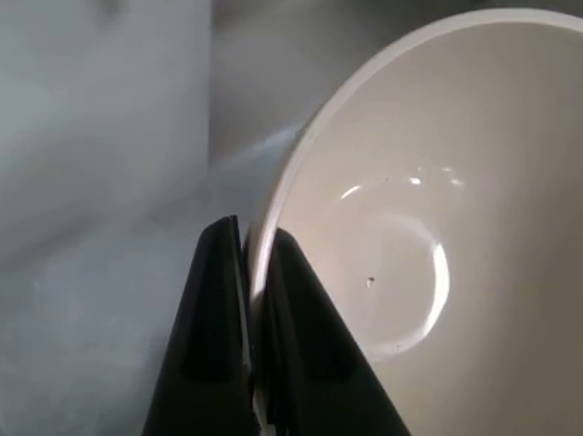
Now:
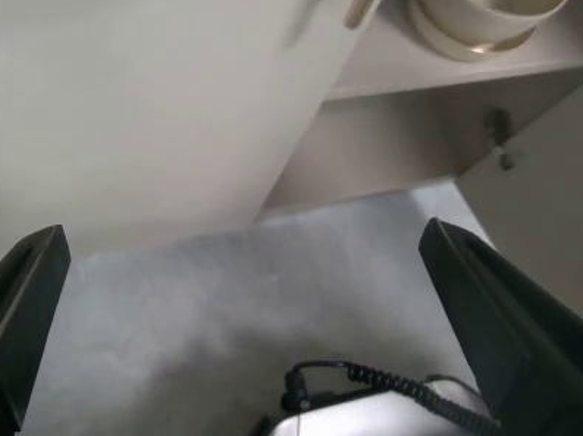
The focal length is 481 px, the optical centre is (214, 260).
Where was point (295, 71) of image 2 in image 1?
[141, 41]
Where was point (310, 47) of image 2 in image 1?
[140, 11]
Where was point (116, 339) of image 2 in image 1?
[102, 333]
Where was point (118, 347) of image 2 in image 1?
[106, 340]
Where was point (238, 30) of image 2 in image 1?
[20, 31]
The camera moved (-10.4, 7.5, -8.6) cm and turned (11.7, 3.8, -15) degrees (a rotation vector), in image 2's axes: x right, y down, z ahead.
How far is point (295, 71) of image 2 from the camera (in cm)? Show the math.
Same point in image 1: (141, 41)
Lens distortion: small
Without the rotation = (141, 41) rotated by (-11.7, -3.8, 15) degrees = (158, 134)
Disparity in x = 158 − 295 = -137 px
Pixels from centre = 158 − 214 = -56 px
Depth = (focal length × move right − pixels from centre × move ahead) / disparity = (481 × (-10.4) − (-56) × (-8.6)) / (-137) = (-5002.4 − 481.6) / (-137) = -5484 / (-137) = 40.0 cm
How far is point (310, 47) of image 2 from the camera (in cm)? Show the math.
Same point in image 1: (140, 11)
Lens distortion: small
Without the rotation = (140, 11) rotated by (-11.7, -3.8, 15) degrees = (165, 109)
Disparity in x = 165 − 310 = -145 px
Pixels from centre = 165 − 214 = -49 px
Depth = (focal length × move right − pixels from centre × move ahead) / disparity = (481 × (-10.4) − (-49) × (-8.6)) / (-145) = (-5002.4 − 421.4) / (-145) = -5423.8 / (-145) = 37.4 cm
